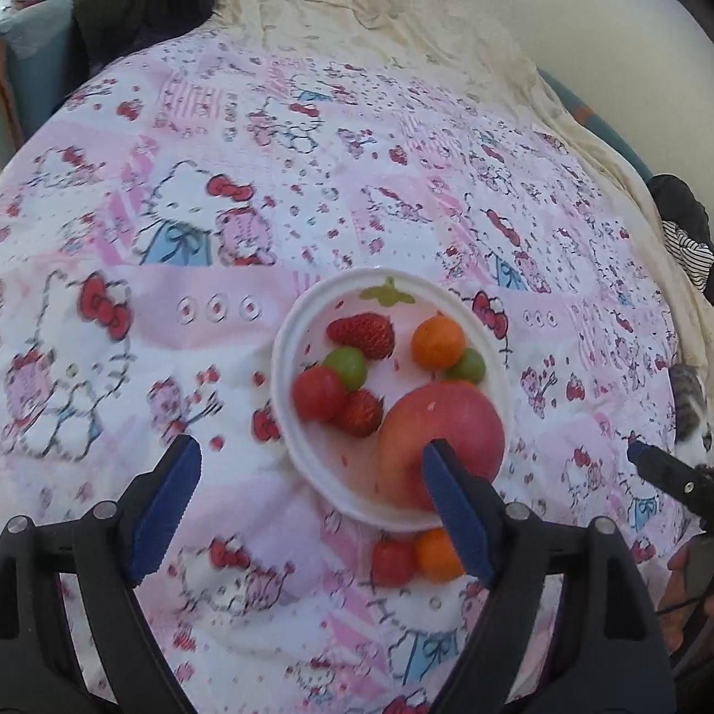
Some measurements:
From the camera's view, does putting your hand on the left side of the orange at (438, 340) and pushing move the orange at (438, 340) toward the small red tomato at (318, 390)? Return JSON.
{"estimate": "no"}
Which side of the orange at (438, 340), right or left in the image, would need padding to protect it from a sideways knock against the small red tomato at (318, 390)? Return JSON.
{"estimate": "left"}
